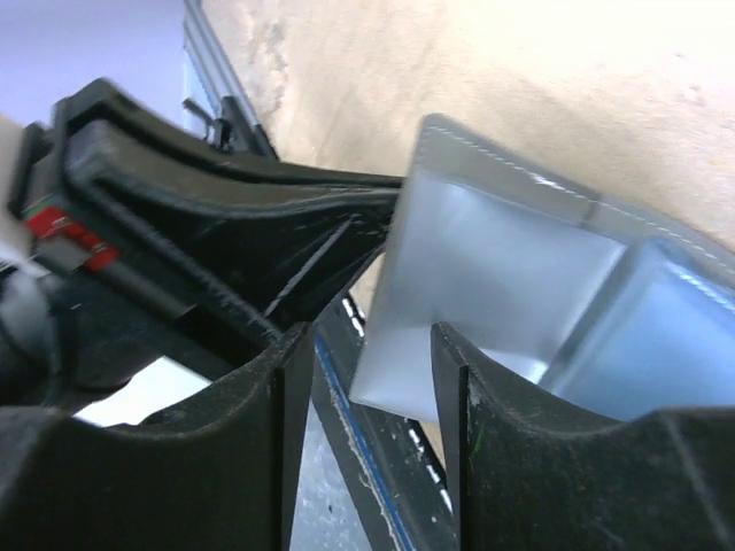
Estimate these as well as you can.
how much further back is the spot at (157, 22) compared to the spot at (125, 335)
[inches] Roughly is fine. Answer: ~15 in.
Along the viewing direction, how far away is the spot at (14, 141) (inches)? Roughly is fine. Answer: ~5 in.
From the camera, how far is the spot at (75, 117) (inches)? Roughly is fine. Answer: ~5 in.
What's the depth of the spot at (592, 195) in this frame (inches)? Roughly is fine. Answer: ~5 in.
